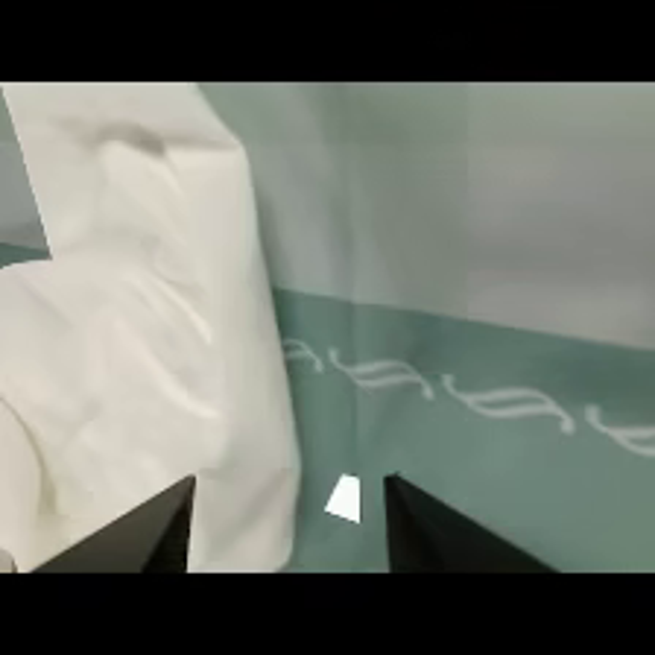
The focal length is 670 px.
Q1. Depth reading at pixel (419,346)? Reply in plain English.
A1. Around 185 millimeters.

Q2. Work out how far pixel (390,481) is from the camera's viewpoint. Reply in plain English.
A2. The camera is 192 millimeters from pixel (390,481).

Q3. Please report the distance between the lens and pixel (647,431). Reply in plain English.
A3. It's 156 millimeters away.

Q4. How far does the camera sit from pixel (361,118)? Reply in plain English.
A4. The camera is 172 millimeters from pixel (361,118).

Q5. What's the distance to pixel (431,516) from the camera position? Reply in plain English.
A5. 163 millimeters, roughly.

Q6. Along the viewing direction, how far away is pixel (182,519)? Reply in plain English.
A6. It's 176 millimeters away.

